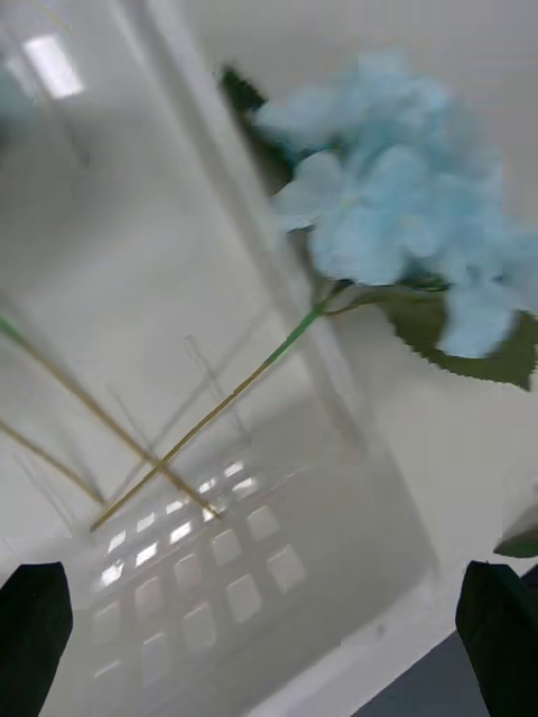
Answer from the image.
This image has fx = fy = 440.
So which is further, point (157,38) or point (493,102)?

point (493,102)

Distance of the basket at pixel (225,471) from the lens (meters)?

~0.270 m

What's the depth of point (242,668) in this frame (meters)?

~0.186 m

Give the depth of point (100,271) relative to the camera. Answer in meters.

~0.230 m

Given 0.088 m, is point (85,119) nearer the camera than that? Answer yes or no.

no

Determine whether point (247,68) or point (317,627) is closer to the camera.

point (317,627)

